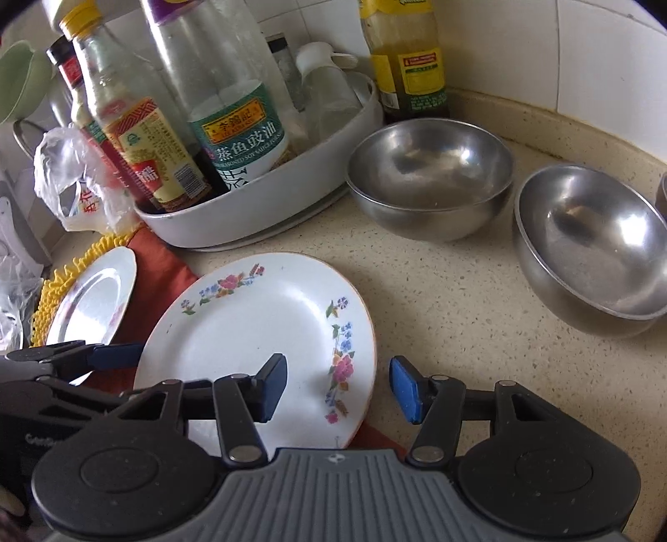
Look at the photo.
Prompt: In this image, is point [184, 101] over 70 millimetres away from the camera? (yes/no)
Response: Yes.

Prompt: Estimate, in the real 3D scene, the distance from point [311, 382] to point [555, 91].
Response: Approx. 320 millimetres.

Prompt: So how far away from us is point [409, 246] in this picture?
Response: Approx. 212 millimetres.

